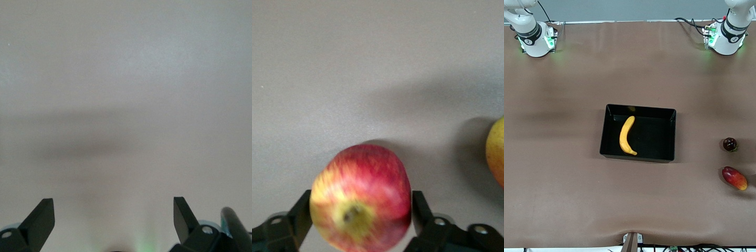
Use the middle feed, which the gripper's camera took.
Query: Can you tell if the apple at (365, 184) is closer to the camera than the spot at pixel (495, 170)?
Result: Yes
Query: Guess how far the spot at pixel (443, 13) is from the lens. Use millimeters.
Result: 170 millimeters
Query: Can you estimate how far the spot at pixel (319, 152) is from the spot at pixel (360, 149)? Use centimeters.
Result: 6.3 centimeters
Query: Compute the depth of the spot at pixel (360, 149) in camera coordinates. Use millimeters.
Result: 144 millimeters
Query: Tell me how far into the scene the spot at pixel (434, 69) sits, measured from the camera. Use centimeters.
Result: 17.3 centimeters
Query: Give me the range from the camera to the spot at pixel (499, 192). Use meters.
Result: 0.171 meters
